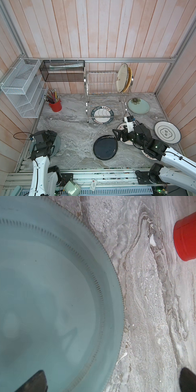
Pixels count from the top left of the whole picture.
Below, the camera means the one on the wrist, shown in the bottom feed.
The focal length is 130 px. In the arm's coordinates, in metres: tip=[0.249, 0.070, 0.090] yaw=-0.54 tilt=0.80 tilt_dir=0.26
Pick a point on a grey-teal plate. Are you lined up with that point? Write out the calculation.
Grey-teal plate: at (7, 290)
Spot straight below the gripper: (71, 350)
Offset right in the image ≈ -0.062 m
Offset up in the image ≈ 0.062 m
Image right, in the arm's axes = (cos(yaw), sin(yaw)) = (cos(-0.54), sin(-0.54)) = (0.858, -0.514)
Image up, in the arm's axes = (-sin(yaw), cos(yaw)) = (0.514, 0.858)
Move = offset right * image right + offset up * image up = -0.062 * (0.858, -0.514) + 0.062 * (0.514, 0.858) = (-0.021, 0.085) m
Goal = tip + move = (0.249, 0.070) + (-0.021, 0.085) = (0.228, 0.155) m
Length of the move = sqrt((-0.021)^2 + 0.085^2) = 0.088 m
Lined up (within 0.02 m)? 0.088 >= 0.02, so no
